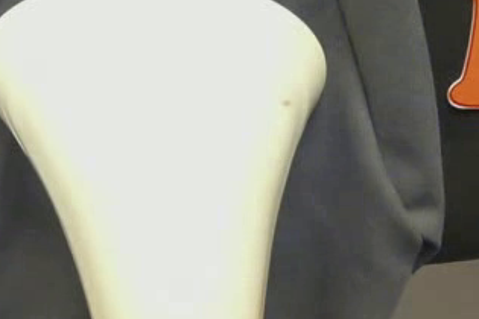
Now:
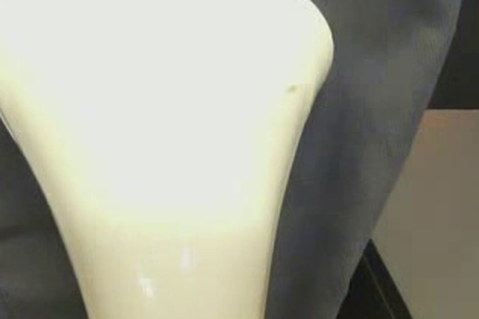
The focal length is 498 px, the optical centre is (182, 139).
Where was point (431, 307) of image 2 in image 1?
out of view
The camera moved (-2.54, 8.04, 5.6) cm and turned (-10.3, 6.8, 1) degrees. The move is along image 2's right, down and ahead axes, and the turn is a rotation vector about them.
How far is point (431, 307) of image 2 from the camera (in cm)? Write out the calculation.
Match in image 1: out of view, so can't triangulate
Estimated depth: about 20.8 cm
